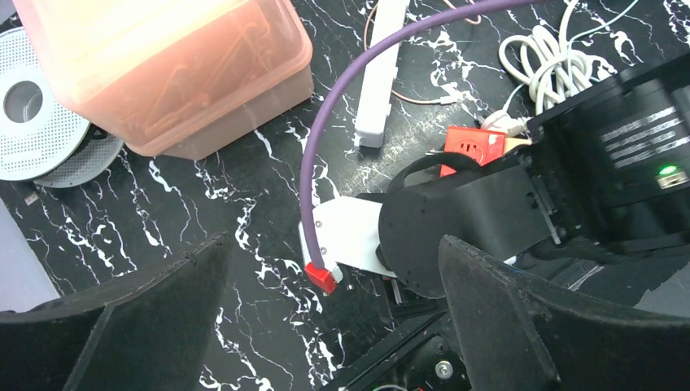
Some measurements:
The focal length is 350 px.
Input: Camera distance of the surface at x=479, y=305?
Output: 106 mm
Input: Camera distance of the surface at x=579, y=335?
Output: 62 mm
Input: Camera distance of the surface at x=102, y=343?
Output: 69 mm
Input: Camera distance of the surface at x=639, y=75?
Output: 141 mm
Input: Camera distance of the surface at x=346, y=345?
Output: 424 mm
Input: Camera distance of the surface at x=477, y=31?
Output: 446 mm
